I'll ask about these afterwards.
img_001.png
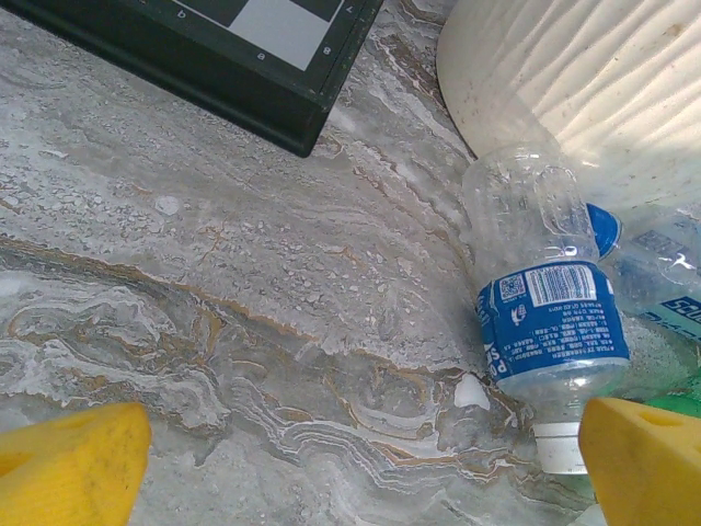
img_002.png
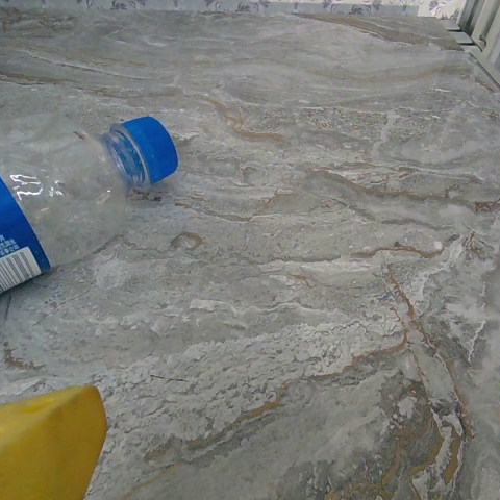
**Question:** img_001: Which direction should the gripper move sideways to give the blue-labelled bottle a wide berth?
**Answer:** left

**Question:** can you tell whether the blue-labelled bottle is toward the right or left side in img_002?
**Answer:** left

